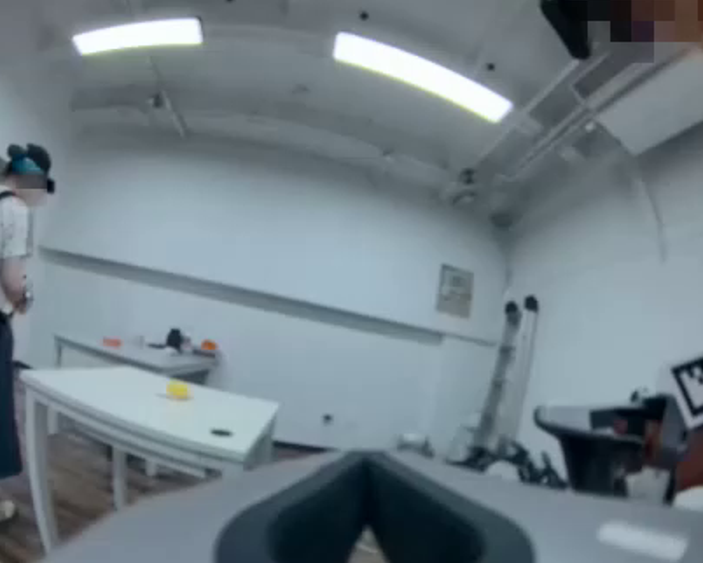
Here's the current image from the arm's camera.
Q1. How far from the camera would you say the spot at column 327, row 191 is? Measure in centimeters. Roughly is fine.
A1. 277cm

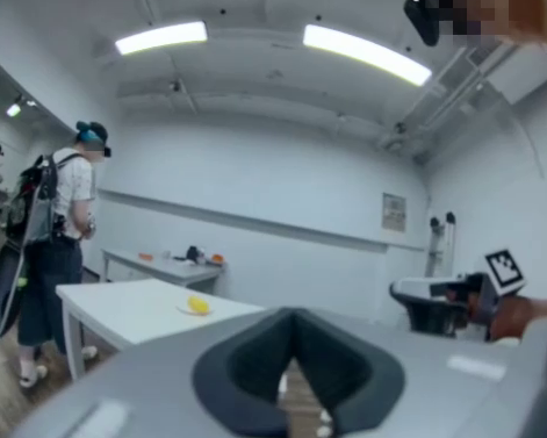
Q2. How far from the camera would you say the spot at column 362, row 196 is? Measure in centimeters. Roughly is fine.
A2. 229cm

